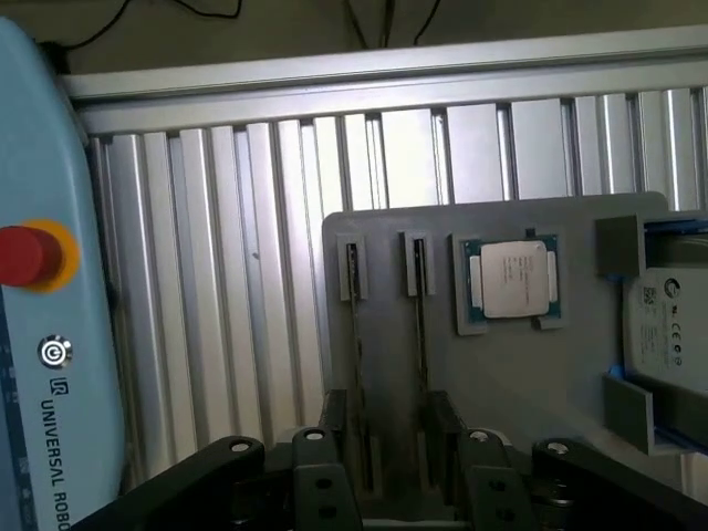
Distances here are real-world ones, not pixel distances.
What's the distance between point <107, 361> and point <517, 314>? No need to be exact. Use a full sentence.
The vector from point <107, 361> to point <517, 314> has a length of 22 centimeters.
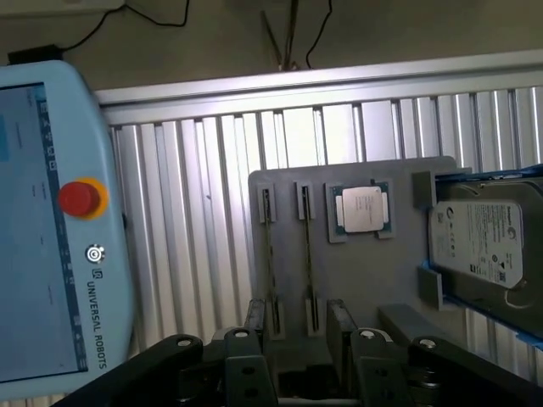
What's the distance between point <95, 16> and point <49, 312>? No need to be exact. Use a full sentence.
The vector from point <95, 16> to point <49, 312> has a length of 123 centimeters.
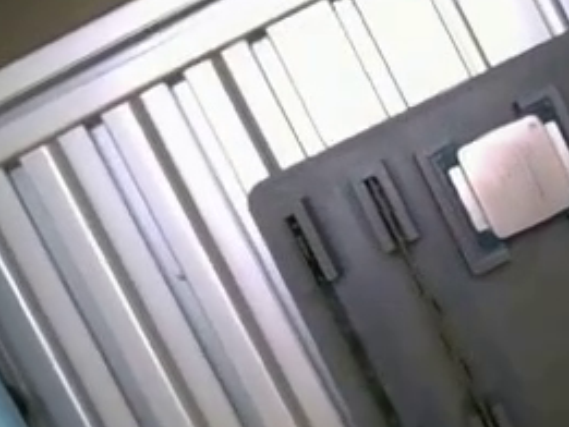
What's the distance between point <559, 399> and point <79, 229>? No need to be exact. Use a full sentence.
The vector from point <559, 399> to point <79, 229> has a length of 22 centimeters.
